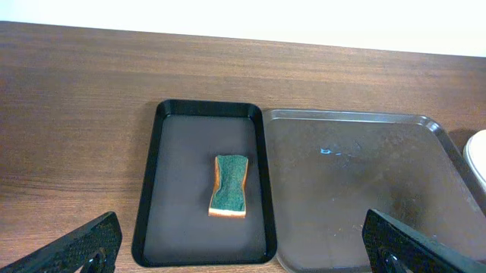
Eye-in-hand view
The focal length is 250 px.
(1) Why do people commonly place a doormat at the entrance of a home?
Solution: People place a doormat there so that dirt and moisture can be wiped from shoes before entering.
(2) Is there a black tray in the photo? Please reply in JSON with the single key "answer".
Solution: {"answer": "yes"}
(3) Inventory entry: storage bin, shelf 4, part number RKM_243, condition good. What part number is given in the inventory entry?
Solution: RKM_243
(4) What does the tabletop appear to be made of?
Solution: The tabletop appears to be made of wood or a wood-effect material.
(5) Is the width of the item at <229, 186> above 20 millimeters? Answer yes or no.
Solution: Yes
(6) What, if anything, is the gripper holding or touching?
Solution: The gripper does not appear to be holding or touching anything.
